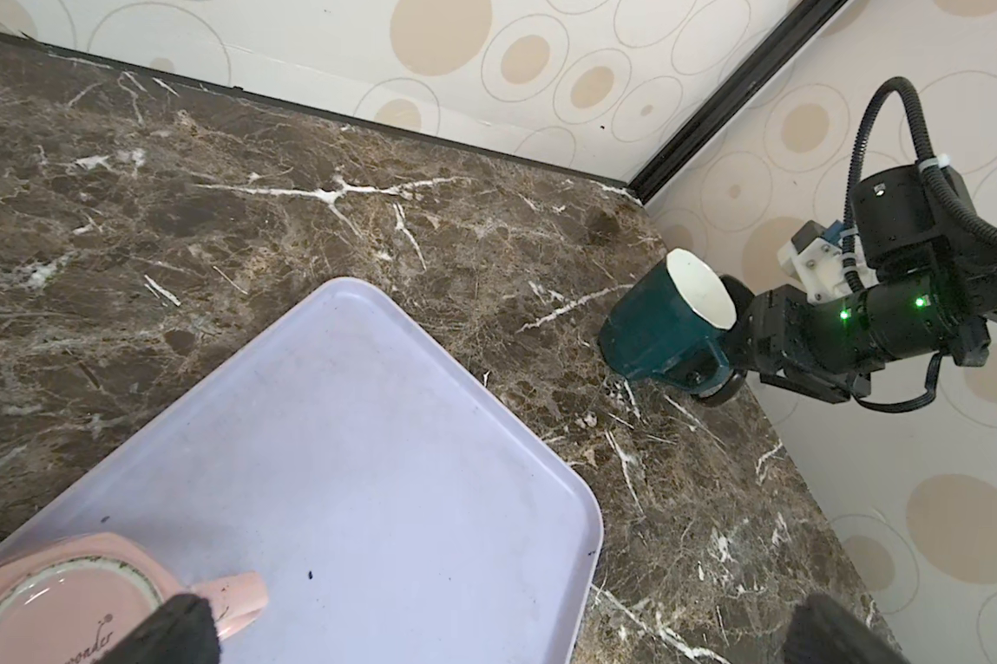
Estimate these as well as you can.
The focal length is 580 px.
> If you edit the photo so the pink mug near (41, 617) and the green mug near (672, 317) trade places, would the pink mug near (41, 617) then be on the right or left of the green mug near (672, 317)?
Right
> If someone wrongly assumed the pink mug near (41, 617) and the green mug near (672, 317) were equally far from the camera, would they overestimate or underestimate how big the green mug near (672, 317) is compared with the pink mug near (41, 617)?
Underestimate
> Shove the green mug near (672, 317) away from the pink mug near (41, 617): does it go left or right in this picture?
Right
